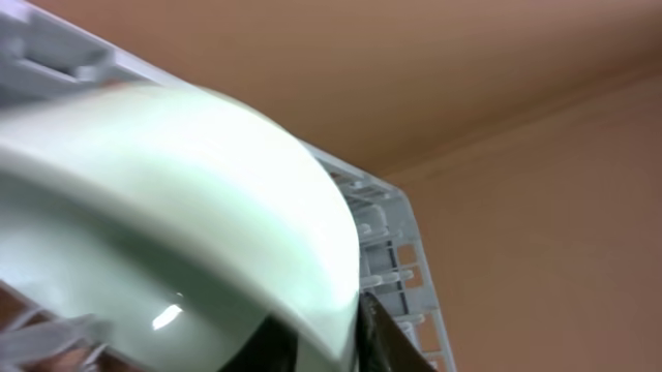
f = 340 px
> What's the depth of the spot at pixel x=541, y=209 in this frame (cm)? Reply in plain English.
The distance between the lens and the spot at pixel x=541, y=209 is 55.7cm.
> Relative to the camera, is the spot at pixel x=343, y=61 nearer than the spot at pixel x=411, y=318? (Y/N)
Y
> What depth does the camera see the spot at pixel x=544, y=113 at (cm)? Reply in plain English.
From where the picture was taken, the spot at pixel x=544, y=113 is about 56.2cm away.
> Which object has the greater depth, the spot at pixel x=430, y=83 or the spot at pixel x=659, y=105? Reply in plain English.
Between the spot at pixel x=430, y=83 and the spot at pixel x=659, y=105, the more distant from the lens is the spot at pixel x=659, y=105.
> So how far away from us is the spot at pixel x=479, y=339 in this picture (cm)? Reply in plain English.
From the lens, the spot at pixel x=479, y=339 is about 56.7cm away.
